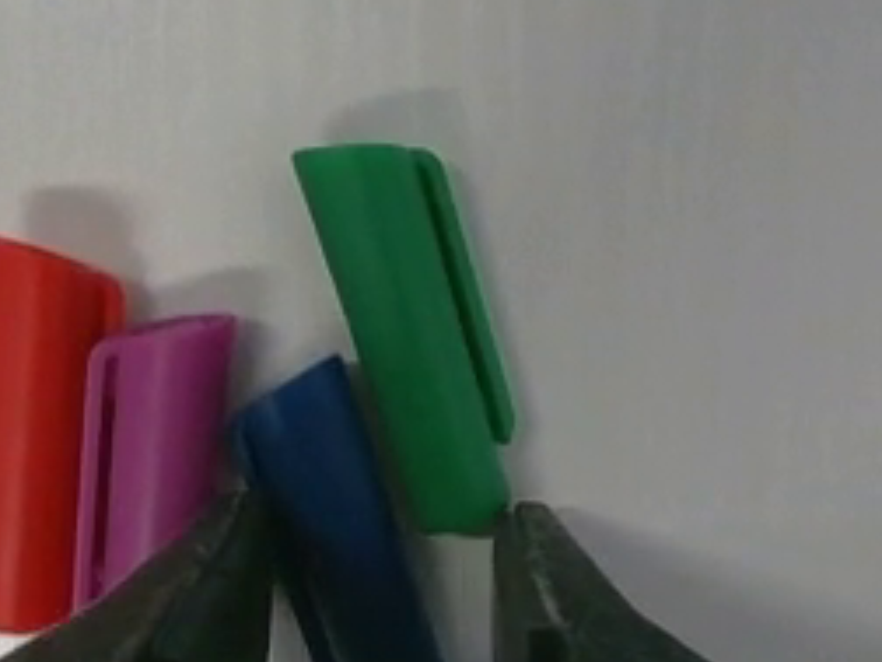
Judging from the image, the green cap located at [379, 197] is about 4.2 cm long.
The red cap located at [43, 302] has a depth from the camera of 13.9 cm.
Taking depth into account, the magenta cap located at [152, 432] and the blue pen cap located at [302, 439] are 1.5 cm apart.
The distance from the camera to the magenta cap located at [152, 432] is 14.1 cm.
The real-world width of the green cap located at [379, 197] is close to 1.4 cm.
